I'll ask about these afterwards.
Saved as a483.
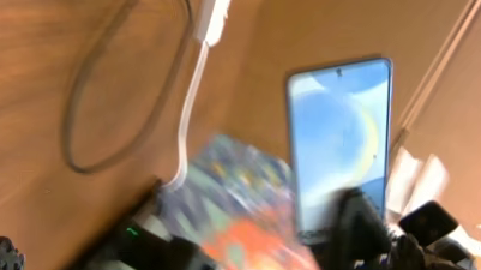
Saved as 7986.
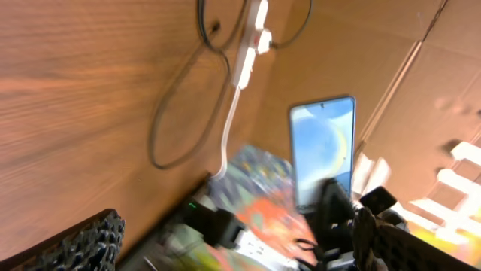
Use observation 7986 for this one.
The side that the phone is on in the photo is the right.
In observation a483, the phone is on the right.
